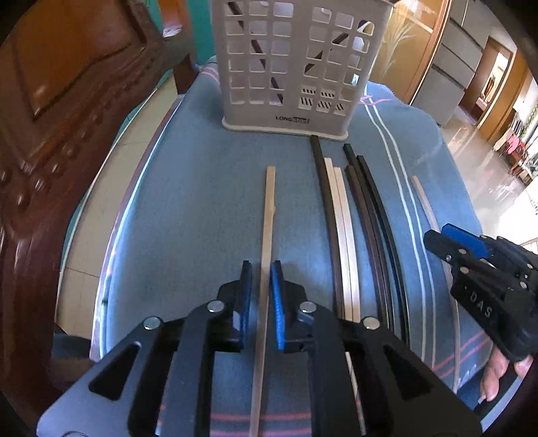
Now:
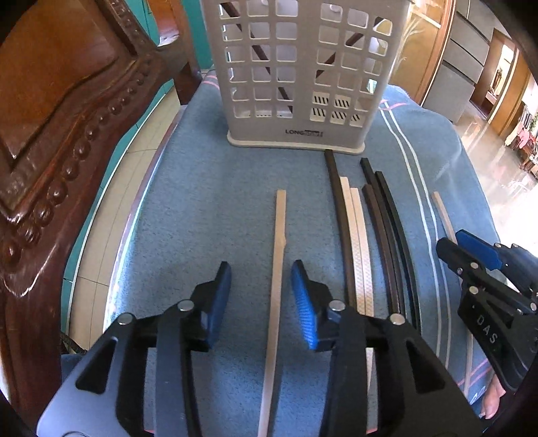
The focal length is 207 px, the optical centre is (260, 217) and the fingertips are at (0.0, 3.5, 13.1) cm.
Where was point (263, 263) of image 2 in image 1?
[253, 243]
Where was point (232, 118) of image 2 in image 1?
[228, 104]
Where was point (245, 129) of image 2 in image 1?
[239, 115]
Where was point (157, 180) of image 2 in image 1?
[157, 158]
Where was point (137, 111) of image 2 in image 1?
[144, 92]
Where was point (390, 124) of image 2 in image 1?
[373, 117]
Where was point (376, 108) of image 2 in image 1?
[358, 99]
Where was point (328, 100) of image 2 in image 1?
[315, 91]
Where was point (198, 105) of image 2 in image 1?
[196, 93]
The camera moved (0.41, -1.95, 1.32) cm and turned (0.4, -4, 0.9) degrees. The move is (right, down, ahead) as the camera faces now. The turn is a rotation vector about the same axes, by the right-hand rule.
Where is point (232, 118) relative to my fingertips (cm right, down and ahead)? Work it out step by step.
Match in image 1: (228, 104)
Lens distortion: too large to triangulate
Depth ≈ 16.2 cm
Right of the camera ≈ -2.4 cm
Down from the camera ≈ -8.5 cm
From the fingertips = (right, down, depth) - fingertips = (-2.4, -8.5, 16.2) - (0.0, 3.5, 13.1) = (-2.4, -12.0, 3.1) cm
Would the fingertips close on that exact spot? no
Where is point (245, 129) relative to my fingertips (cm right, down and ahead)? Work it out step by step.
Match in image 1: (239, 115)
Lens distortion: too large to triangulate
Depth ≈ 17.2 cm
Right of the camera ≈ -1.3 cm
Down from the camera ≈ -7.8 cm
From the fingertips = (right, down, depth) - fingertips = (-1.3, -7.8, 17.2) - (0.0, 3.5, 13.1) = (-1.3, -11.3, 4.1) cm
Would the fingertips close on that exact spot? no
